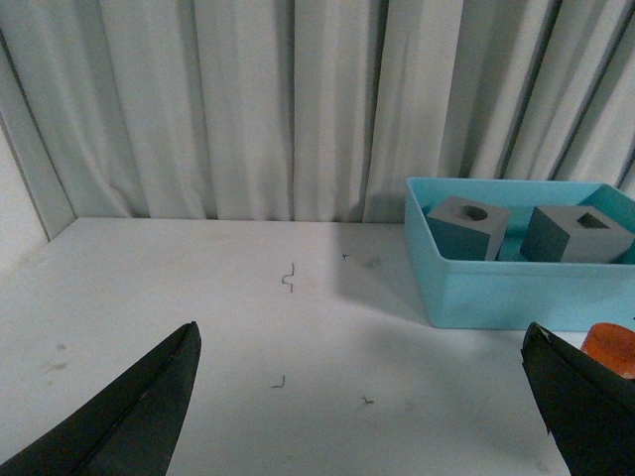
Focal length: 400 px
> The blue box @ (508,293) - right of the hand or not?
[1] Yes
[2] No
[1]
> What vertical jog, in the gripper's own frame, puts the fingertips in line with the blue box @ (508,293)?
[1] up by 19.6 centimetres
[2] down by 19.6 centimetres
[2]
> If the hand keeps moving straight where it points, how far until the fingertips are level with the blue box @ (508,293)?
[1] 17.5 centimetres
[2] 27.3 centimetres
[2]
